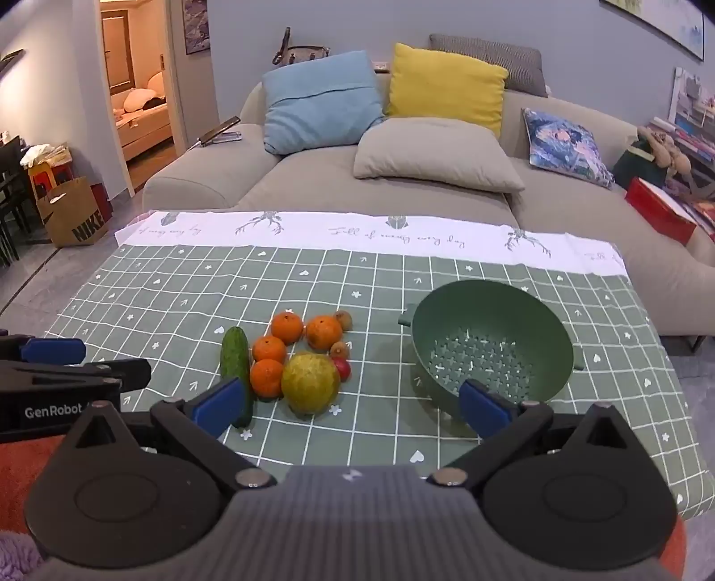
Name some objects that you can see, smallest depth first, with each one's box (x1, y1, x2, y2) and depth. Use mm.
1. yellow round fruit: [281, 353, 340, 414]; 338 mm
2. green cucumber: [220, 327, 254, 428]; 390 mm
3. small red fruit: [331, 357, 351, 382]; 398 mm
4. small brown fruit: [329, 341, 350, 360]; 417 mm
5. green colander: [399, 279, 584, 418]; 438 mm
6. small brown fruit: [334, 310, 353, 332]; 456 mm
7. beige pillow: [353, 118, 525, 193]; 802 mm
8. beige sofa: [144, 85, 715, 335]; 817 mm
9. blue floral pillow: [523, 108, 614, 188]; 911 mm
10. yellow pillow: [387, 43, 509, 138]; 1009 mm
11. blue pillow: [262, 51, 384, 155]; 1036 mm
12. beige pillow: [123, 88, 157, 113]; 3246 mm

